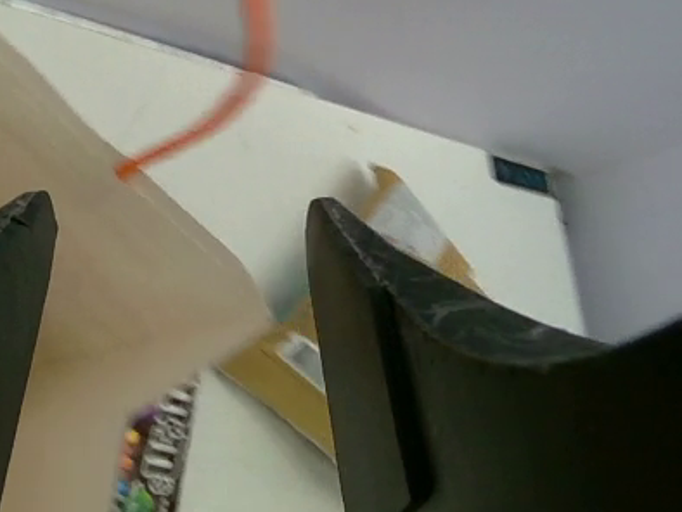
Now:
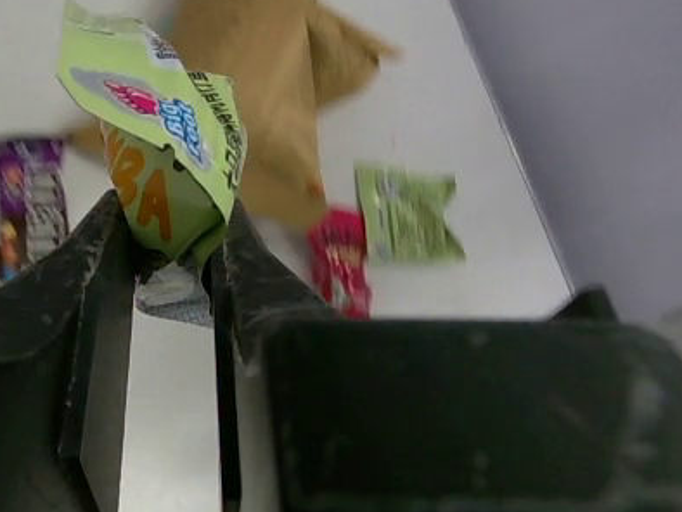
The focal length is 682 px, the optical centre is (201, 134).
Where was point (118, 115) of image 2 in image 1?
moved
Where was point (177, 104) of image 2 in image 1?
moved
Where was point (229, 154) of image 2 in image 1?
moved
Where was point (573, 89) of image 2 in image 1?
out of view
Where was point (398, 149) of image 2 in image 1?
hidden
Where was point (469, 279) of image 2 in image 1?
out of view
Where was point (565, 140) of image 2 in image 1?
hidden
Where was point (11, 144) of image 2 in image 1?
hidden
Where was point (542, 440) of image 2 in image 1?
on the gripper
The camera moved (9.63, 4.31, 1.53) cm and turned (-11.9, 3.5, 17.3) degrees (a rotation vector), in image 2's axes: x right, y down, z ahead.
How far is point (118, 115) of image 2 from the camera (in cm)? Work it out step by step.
Same point in image 1: it moved, so can't triangulate
Estimated depth ≈ 10.7 cm
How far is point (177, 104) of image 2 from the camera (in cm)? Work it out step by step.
Same point in image 1: it moved, so can't triangulate
Estimated depth ≈ 11.6 cm
